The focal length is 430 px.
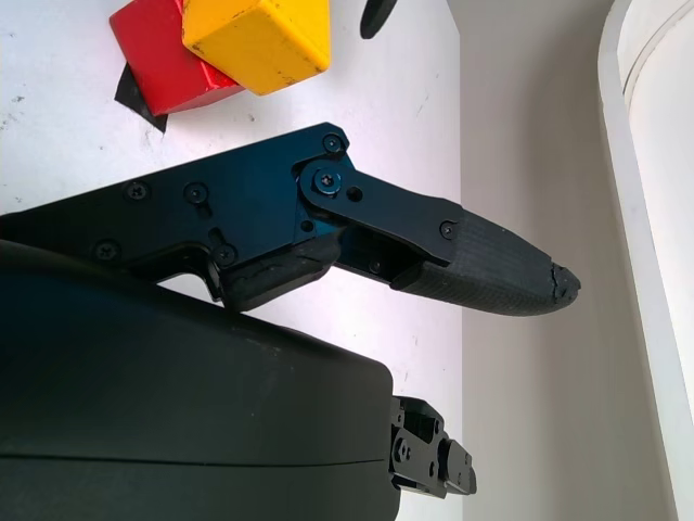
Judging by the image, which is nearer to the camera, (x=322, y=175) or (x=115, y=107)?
(x=322, y=175)

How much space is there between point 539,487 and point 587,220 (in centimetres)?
44.9

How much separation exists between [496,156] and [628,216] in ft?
1.075

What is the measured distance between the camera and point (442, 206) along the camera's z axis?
97 mm

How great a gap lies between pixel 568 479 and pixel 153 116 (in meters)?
0.706

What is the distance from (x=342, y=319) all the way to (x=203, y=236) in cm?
28.1

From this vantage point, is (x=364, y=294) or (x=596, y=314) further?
(x=596, y=314)

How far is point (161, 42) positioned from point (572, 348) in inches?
27.63

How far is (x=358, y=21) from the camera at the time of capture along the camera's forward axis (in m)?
0.448

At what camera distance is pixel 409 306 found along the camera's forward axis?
1.531ft

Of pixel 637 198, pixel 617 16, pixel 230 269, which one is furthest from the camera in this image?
pixel 617 16

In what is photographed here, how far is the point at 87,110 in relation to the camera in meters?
0.198

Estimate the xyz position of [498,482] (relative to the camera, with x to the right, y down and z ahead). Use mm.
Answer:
(230, 356, 683)

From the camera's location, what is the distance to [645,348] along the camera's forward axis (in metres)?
0.530

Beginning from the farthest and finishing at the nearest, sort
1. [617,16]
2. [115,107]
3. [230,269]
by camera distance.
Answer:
[617,16]
[115,107]
[230,269]

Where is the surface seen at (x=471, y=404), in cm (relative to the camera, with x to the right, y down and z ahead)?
(20.1, 24.8, 74.0)

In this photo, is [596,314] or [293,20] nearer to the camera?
[293,20]

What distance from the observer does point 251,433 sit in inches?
2.63

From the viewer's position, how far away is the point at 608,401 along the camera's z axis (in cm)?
63.0

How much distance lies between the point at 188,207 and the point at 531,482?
2.428 feet

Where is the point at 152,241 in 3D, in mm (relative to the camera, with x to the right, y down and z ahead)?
(-36, -4, 75)

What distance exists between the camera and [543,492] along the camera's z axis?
2.102 feet

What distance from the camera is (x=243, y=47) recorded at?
185 mm
